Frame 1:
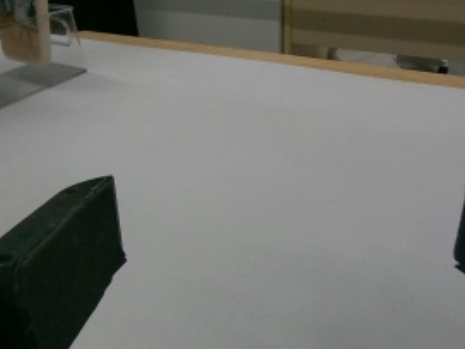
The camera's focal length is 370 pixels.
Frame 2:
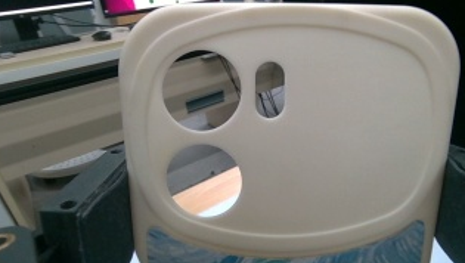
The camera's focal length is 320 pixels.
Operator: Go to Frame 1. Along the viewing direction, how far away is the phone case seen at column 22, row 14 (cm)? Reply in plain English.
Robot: I'd say 39.3 cm.
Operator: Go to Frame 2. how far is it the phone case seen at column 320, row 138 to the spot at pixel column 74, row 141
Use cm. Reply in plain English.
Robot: Around 145.7 cm.
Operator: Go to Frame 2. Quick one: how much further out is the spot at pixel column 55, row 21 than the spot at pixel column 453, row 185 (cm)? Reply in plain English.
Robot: The spot at pixel column 55, row 21 is farther by 167.3 cm.
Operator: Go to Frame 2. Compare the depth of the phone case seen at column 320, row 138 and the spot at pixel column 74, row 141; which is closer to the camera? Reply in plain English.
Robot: The phone case seen at column 320, row 138.
